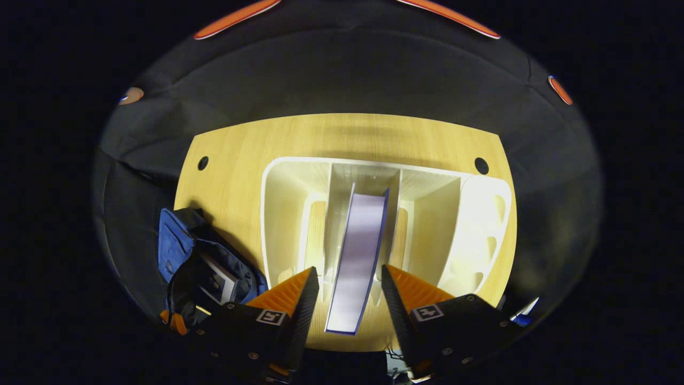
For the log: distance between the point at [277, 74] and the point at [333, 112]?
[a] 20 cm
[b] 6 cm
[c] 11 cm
[a]
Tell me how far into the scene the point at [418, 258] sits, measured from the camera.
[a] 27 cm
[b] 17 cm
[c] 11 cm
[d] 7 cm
[a]
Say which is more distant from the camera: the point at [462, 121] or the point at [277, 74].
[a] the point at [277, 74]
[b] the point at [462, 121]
[b]
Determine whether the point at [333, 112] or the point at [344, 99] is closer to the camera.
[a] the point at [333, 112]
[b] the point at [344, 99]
[b]
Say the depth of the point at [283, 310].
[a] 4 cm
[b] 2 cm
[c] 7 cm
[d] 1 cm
[c]
